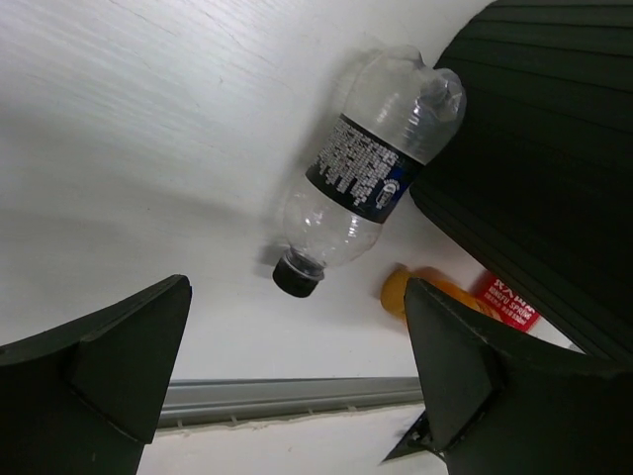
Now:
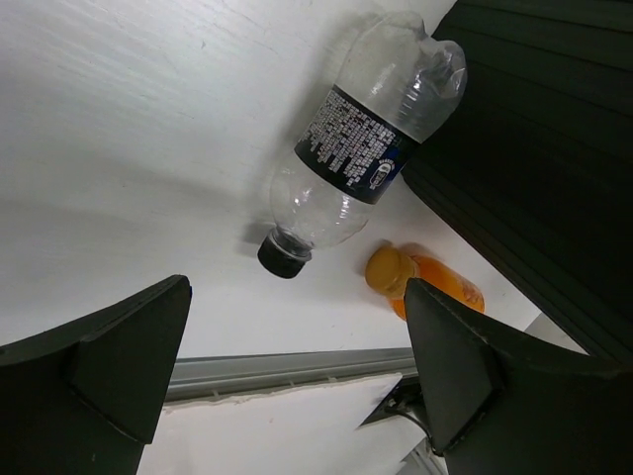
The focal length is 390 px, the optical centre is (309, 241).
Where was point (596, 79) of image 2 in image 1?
[587, 98]
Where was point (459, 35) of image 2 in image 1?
[459, 65]
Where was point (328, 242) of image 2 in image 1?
[339, 261]
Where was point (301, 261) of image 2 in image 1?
[314, 281]
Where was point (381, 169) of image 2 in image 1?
[386, 189]
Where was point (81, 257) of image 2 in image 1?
[108, 276]
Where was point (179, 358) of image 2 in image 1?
[198, 379]
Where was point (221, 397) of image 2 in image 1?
[239, 422]
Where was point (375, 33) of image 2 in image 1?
[376, 65]
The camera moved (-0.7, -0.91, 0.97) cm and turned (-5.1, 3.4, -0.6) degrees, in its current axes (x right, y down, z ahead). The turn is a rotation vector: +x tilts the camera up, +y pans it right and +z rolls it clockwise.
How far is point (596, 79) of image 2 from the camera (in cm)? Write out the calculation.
Same point in image 1: (587, 98)
Lens distortion: small
Corrected for the turn = (587, 98) rotated by (5.1, -3.4, 0.6) degrees = (564, 67)
Disparity in x = 564 - 596 = -32 px
Pixels from centre = 564 - 309 = 255 px
Depth = (focal length × move right - pixels from centre × move ahead) / disparity = (390 × (-0.7) - 255 × 0.97) / (-32) = (-273 - 247.35) / (-32) = -520.35 / (-32) = 16.3 cm
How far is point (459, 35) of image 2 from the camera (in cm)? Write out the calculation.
Same point in image 1: (459, 65)
Lens distortion: small
Corrected for the turn = (459, 65) rotated by (5.1, -3.4, 0.6) degrees = (441, 27)
Disparity in x = 441 - 459 = -18 px
Pixels from centre = 441 - 309 = 132 px
Depth = (focal length × move right - pixels from centre × move ahead) / disparity = (390 × (-0.7) - 132 × 0.97) / (-18) = (-273 - 128.04) / (-18) = -401.04 / (-18) = 22.3 cm
